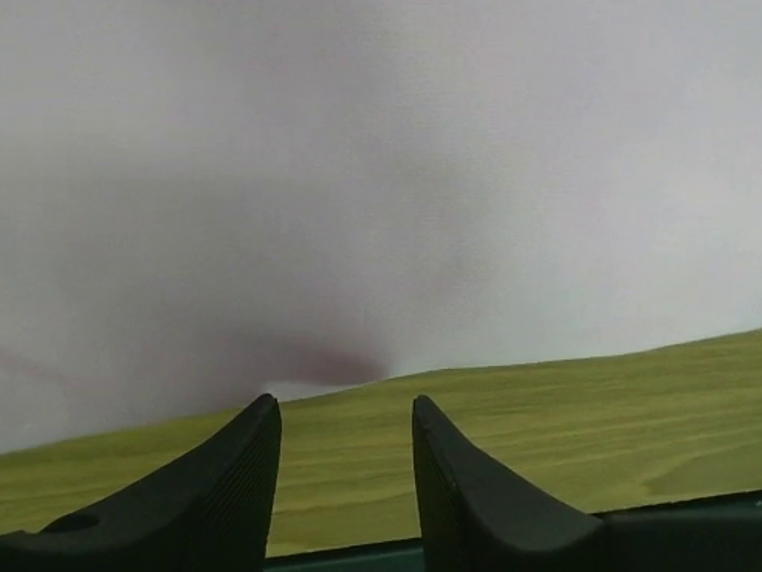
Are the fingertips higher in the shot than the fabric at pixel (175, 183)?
no
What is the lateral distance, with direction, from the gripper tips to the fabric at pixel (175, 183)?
left: 3.3 centimeters
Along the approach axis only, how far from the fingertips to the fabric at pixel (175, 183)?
2.3 centimeters
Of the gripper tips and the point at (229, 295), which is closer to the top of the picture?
the point at (229, 295)
